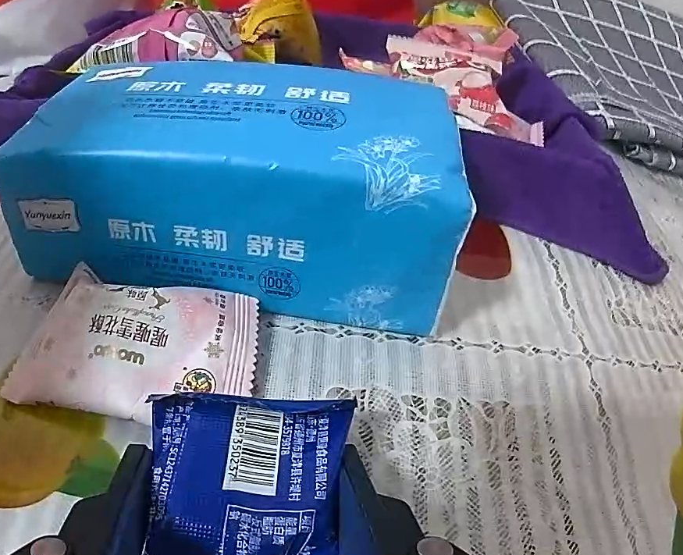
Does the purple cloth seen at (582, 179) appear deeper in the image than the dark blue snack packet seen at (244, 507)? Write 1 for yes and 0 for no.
1
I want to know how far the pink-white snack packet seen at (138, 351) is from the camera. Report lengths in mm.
about 124 mm
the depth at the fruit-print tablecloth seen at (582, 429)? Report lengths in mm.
about 142 mm
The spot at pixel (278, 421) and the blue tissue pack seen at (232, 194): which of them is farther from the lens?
the blue tissue pack seen at (232, 194)
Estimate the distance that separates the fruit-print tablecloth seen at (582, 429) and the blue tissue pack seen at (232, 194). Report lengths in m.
about 0.134 m
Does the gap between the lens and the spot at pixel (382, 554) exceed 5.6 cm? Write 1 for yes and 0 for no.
1
